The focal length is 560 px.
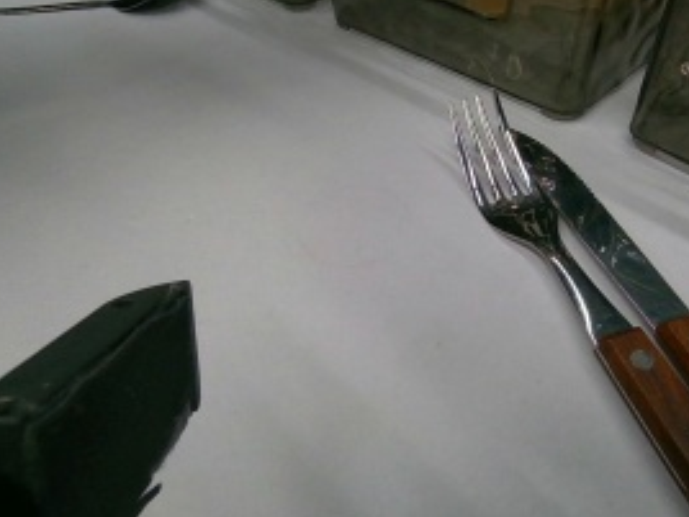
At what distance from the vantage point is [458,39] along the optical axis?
0.774 ft

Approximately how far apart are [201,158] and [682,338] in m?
0.183

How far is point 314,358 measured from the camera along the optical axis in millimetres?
159

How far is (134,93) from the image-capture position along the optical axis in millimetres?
274

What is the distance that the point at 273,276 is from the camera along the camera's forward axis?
183 mm

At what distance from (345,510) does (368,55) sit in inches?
8.36

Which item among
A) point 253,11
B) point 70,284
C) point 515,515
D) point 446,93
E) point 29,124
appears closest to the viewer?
point 515,515

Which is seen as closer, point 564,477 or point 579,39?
point 564,477

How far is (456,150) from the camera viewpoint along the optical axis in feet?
0.701

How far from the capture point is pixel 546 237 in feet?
0.570

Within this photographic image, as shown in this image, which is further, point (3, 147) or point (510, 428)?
point (3, 147)

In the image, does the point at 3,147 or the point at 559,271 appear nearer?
the point at 559,271

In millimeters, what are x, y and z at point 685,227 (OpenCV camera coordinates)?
(112, -10, 173)

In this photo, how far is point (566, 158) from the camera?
0.203 m

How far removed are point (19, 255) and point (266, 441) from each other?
120mm

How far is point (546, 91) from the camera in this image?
215 mm

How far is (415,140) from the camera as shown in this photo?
22.1cm

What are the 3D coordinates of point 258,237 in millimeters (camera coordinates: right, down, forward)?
(-29, -7, 196)

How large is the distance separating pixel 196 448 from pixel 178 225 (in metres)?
0.087

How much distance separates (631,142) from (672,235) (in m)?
0.049

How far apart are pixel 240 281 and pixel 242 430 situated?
0.170 ft

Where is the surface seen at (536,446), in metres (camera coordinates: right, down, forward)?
(0.047, 0.046, 0.132)

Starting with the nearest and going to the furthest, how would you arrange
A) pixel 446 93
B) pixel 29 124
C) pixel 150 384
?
1. pixel 150 384
2. pixel 446 93
3. pixel 29 124
